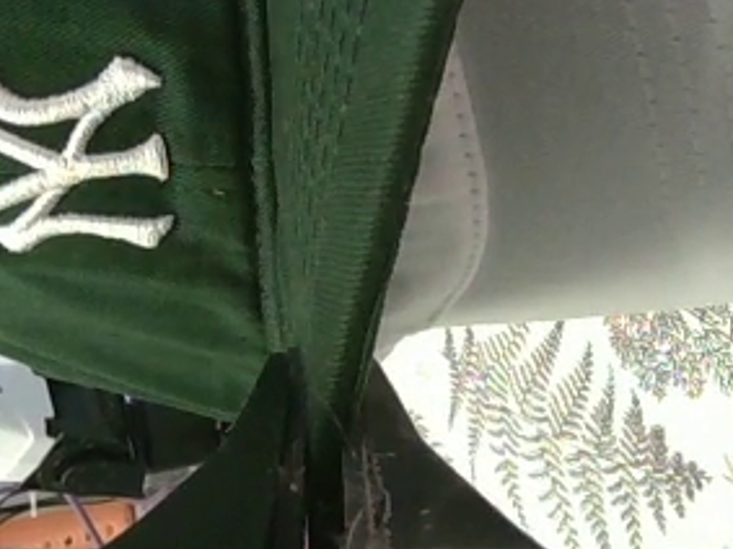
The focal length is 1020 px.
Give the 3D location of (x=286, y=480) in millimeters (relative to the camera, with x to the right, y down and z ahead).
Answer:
(-8, 19, 96)

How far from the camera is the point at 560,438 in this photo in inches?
15.10

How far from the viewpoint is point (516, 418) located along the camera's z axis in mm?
408

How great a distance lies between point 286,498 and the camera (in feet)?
0.301

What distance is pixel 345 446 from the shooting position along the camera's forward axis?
105 millimetres

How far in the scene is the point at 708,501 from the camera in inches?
12.45

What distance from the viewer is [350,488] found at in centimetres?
9.6

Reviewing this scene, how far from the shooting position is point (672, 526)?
333 millimetres

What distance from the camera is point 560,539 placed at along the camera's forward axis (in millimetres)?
393

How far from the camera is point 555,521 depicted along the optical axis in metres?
0.393

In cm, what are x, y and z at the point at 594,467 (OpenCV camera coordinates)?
(8.1, 6.9, 36.6)

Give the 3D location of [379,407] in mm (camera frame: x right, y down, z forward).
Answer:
(1, 15, 117)
